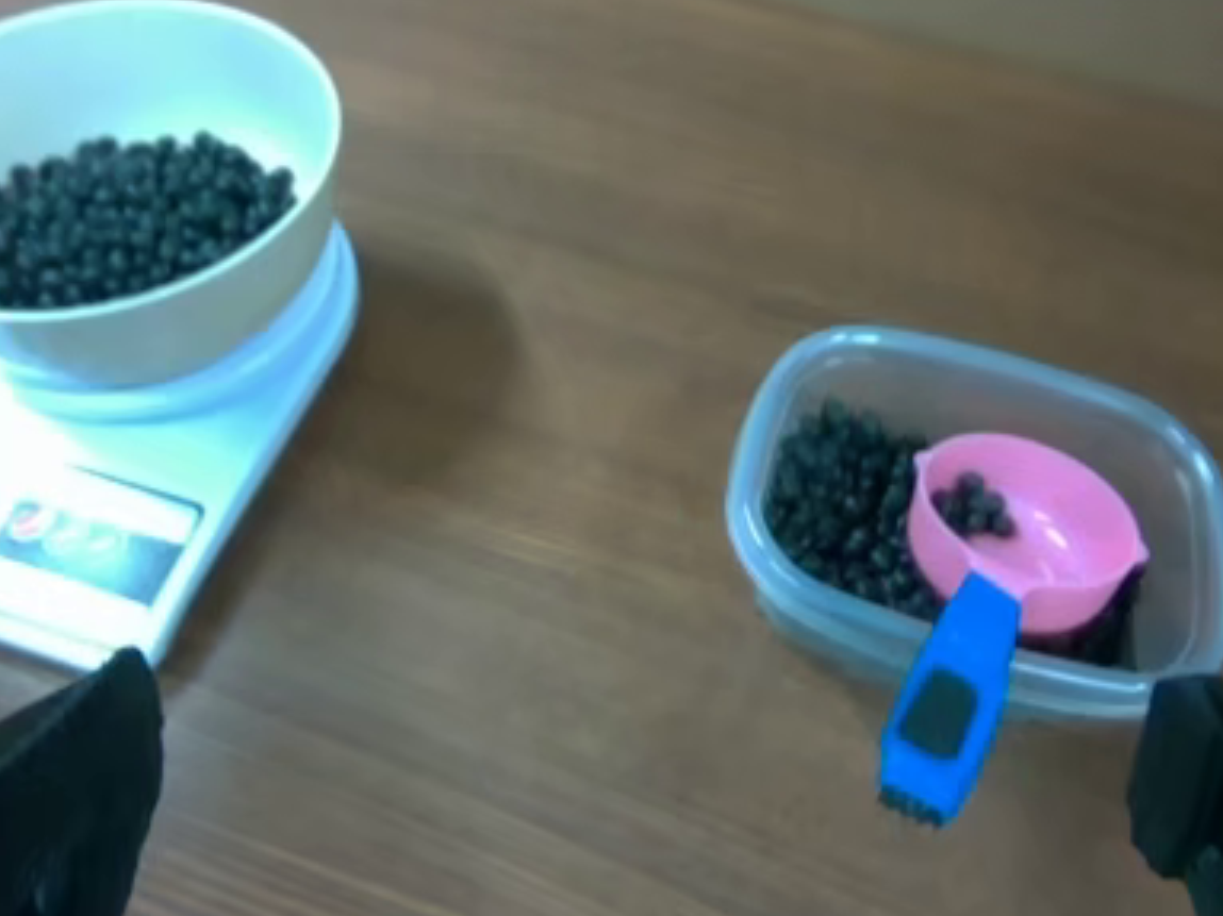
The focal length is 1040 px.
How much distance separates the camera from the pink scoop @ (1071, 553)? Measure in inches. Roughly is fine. Looks like 14 in.
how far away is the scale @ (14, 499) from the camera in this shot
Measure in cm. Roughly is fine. It's about 37 cm away.
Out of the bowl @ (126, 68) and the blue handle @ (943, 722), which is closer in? The blue handle, it seems.
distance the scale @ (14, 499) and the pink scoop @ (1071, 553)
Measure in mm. I get 376 mm.
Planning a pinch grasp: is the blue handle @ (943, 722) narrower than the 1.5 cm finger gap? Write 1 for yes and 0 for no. 0
